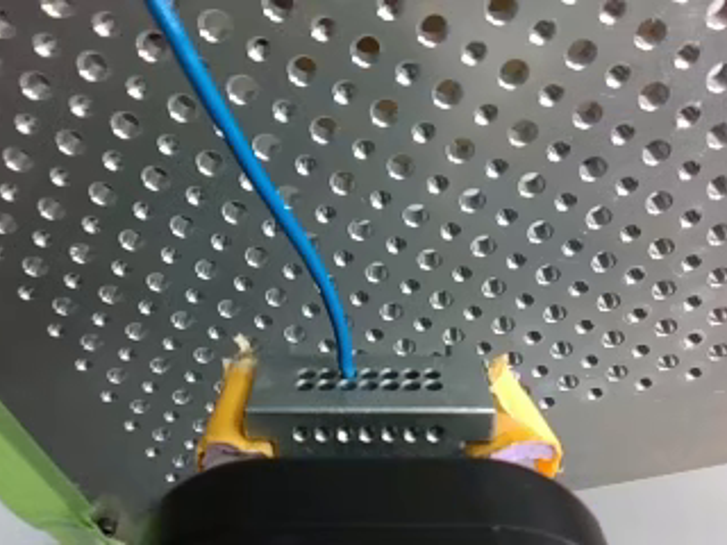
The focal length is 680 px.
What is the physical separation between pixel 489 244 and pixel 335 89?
8.1 centimetres

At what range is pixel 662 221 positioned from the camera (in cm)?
24.3

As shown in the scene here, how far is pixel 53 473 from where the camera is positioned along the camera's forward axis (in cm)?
32.9

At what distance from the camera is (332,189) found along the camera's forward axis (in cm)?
23.4

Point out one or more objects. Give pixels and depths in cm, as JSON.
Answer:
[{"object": "counter", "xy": [607, 228], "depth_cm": 24.4}]

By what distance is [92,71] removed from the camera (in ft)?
0.695

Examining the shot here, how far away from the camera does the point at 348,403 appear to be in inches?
4.41

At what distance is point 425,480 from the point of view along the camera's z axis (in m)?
0.081

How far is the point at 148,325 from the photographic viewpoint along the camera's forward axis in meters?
0.271

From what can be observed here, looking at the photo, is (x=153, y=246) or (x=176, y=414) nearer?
(x=153, y=246)

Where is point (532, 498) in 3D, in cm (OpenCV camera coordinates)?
(2.0, 2.6, 8.0)

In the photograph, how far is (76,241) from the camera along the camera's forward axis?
247 mm

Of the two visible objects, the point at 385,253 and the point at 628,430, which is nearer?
the point at 385,253

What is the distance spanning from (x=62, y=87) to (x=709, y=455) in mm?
312

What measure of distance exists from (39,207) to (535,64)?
0.171 m

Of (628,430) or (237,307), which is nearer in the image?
(237,307)

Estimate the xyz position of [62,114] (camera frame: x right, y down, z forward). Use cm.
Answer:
(-9.5, -5.0, 21.8)

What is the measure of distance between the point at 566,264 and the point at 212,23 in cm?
14.8
